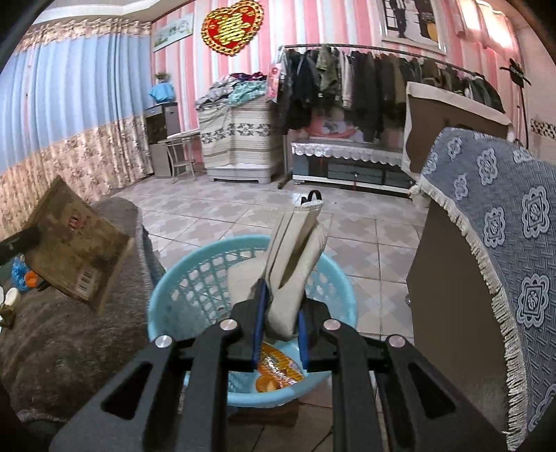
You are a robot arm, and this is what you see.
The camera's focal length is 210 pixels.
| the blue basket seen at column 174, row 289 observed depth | 0.262 meters |
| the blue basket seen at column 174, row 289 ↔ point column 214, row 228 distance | 1.134 meters |
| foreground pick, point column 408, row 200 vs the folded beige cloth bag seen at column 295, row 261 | the folded beige cloth bag seen at column 295, row 261 |
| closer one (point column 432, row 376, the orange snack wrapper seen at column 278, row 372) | point column 432, row 376 |
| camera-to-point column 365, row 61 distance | 1.205 meters |
